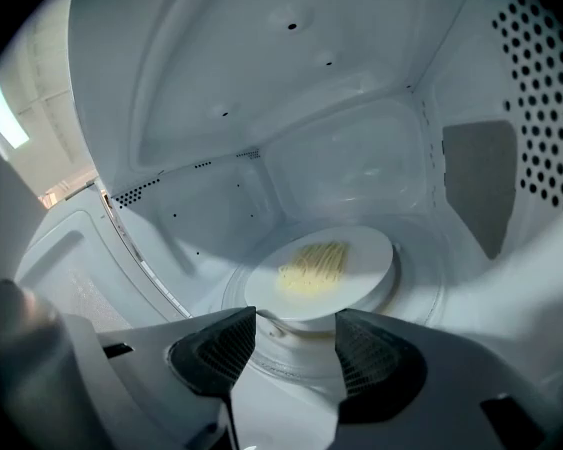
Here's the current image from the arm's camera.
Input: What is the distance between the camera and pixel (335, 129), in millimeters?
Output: 219 mm
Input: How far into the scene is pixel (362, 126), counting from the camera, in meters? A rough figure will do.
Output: 0.20 m
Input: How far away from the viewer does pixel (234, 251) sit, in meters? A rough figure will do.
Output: 0.25 m
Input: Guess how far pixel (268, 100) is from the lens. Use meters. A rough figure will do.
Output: 0.16 m
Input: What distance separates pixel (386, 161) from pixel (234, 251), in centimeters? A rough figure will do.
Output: 29 cm
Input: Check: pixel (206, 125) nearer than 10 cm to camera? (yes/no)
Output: No
